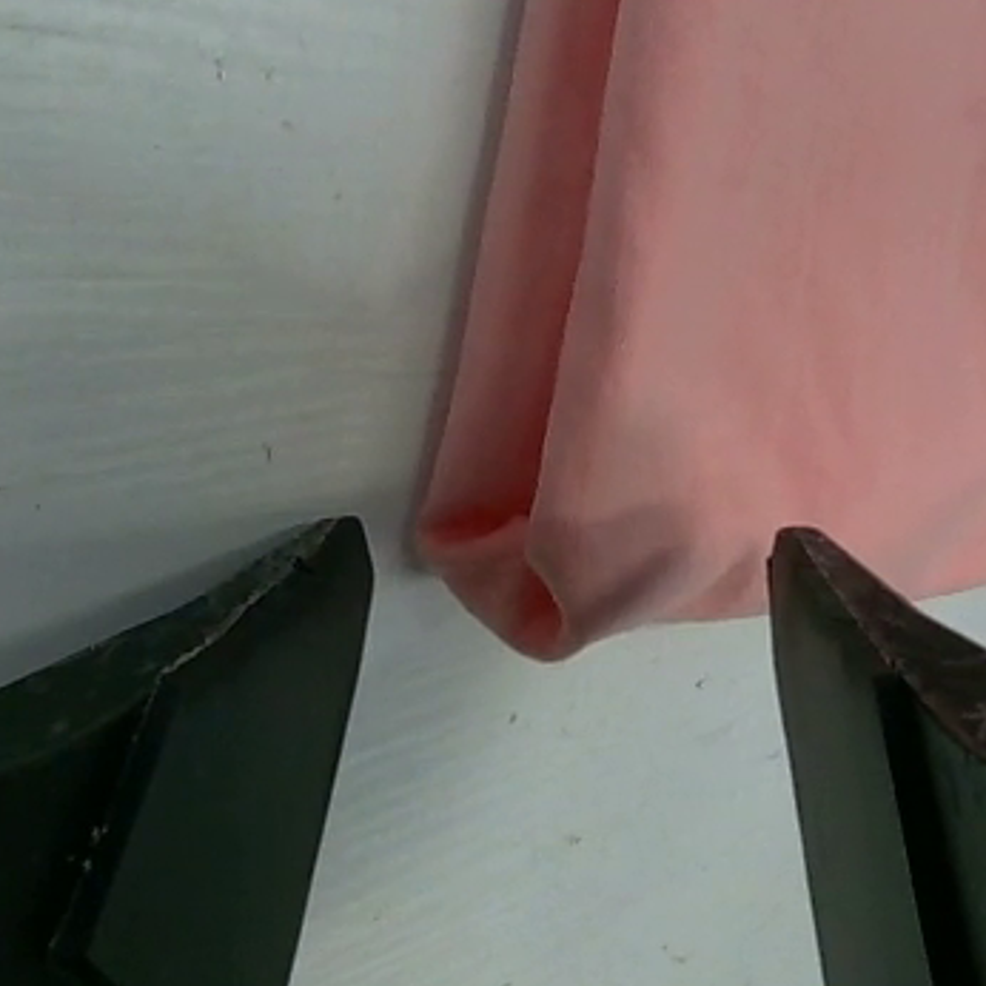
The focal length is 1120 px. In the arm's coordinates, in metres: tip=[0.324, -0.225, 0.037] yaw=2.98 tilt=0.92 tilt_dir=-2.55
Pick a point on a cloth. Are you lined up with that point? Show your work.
Cloth: at (910, 21)
Where the gripper would land, going straight down: (559, 550)
Offset right in the image ≈ 0.078 m
Offset up in the image ≈ 0.068 m
Image right, in the arm's axes = (cos(yaw), sin(yaw)) = (cos(2.98), sin(2.98)) = (-0.987, 0.161)
Image up, in the arm's axes = (-sin(yaw), cos(yaw)) = (-0.161, -0.987)
Move = offset right * image right + offset up * image up = 0.078 * (-0.987, 0.161) + 0.068 * (-0.161, -0.987) = (-0.088, -0.055) m
Goal = tip + move = (0.324, -0.225) + (-0.088, -0.055) = (0.236, -0.280) m
Distance to move = sqrt((-0.088)^2 + (-0.055)^2) = 0.104 m
Lined up (within 0.02 m)? 0.104 >= 0.02, so no
